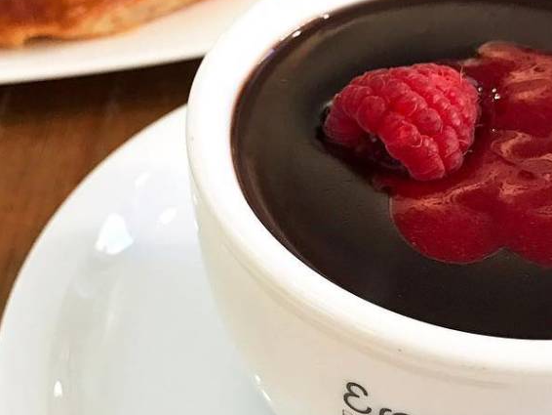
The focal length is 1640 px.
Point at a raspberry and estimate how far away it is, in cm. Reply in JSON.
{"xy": [407, 117], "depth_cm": 24.6}
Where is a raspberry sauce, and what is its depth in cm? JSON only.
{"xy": [535, 165], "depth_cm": 24.5}
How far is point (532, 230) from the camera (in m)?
0.24
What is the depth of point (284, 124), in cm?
26.1
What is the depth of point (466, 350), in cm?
21.4
